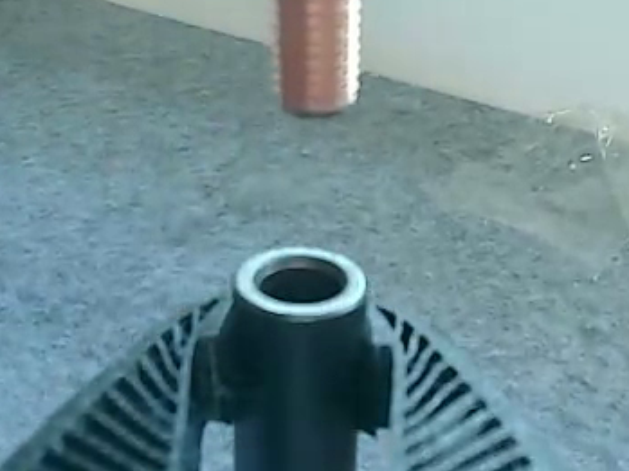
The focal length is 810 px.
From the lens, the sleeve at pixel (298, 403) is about 120 mm away.
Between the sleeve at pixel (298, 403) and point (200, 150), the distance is 358 mm.
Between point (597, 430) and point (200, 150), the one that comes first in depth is point (597, 430).
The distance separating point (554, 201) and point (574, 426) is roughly 152 mm.
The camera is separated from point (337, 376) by 119 mm.
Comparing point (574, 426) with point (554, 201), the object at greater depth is point (554, 201).
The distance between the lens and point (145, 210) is 412 mm.
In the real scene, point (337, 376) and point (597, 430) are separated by 203 mm, point to point.
